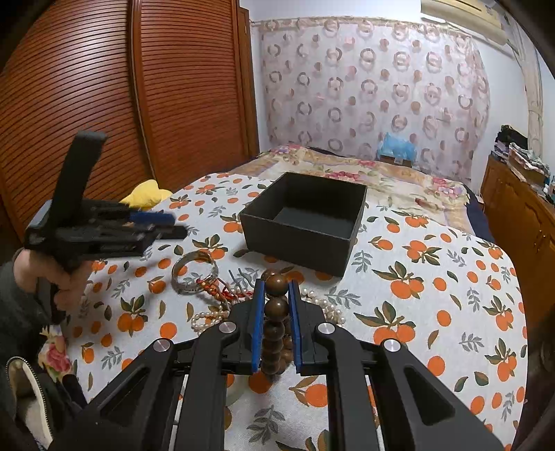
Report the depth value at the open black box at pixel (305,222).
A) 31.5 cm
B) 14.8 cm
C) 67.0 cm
A

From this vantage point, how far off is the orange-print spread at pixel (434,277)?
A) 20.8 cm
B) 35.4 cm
A

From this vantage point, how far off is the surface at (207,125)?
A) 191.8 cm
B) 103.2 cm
B

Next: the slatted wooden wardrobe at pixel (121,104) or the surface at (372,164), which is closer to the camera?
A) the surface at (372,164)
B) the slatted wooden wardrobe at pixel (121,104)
B

